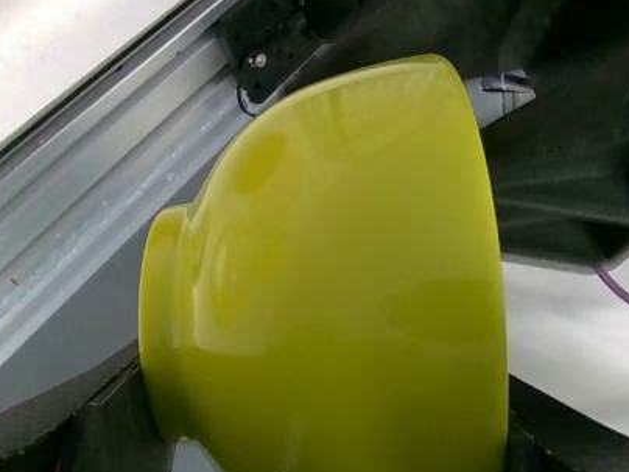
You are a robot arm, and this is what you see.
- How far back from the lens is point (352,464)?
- 8.8 cm
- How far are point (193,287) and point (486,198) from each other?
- 5.0 cm
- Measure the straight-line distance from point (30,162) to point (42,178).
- 1.2 cm
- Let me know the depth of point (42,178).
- 36.4 cm
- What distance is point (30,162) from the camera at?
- 35.6 cm
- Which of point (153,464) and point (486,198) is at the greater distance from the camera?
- Point (153,464)
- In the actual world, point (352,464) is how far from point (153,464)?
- 5.0 cm
